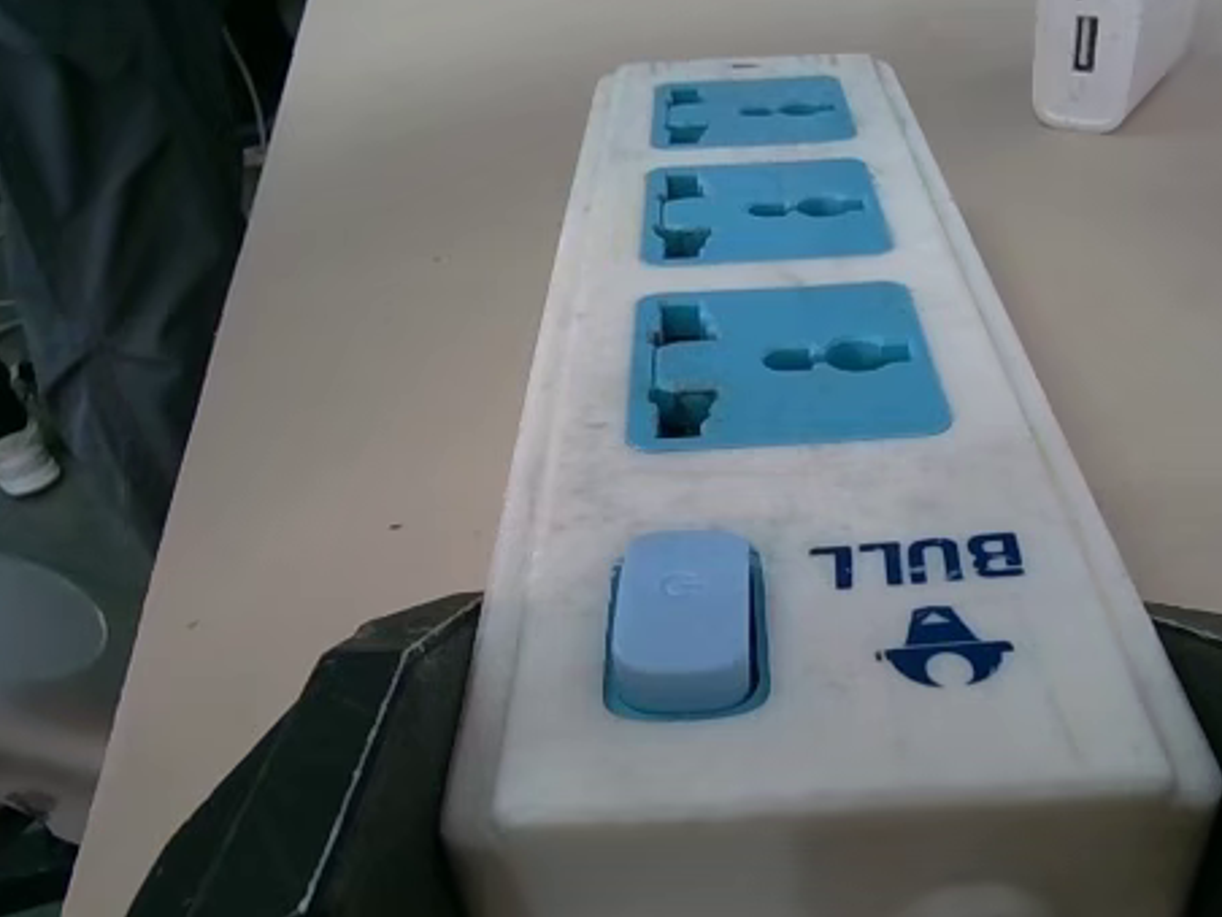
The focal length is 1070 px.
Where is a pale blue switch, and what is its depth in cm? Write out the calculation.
Location: (682, 650)
Edges: (612, 623), (752, 623)
Size in pixels = 752 − 612 = 140 px
Physical size ≈ 1.1 cm
Depth = focal length × physical size ÷ size in pixels = 1070 × 1.1 ÷ 140 = 8.4 cm
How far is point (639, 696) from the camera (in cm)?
7.7
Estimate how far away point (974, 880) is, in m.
0.07
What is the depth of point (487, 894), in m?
0.07
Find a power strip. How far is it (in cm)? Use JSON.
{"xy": [825, 718], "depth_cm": 7.6}
